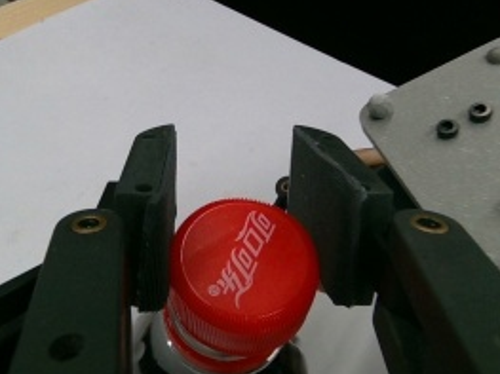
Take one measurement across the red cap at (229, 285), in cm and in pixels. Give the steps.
Actual span ≈ 2.9 cm
Edge pixels: (171, 281), (315, 293)
Span in pixels = √((315 − 171)² + (293 − 281)²) = 144 px
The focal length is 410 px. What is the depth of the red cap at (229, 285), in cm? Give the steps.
Depth = focal length × actual span / span in pixels = 410 × 2.9 / 144 = 8.3 cm
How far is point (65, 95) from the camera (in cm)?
40.1
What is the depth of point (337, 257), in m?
0.087
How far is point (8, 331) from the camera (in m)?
0.069
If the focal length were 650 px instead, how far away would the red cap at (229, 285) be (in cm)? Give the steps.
Depth = focal length × actual span / span in pixels = 650 × 2.9 / 144 = 13.1 cm
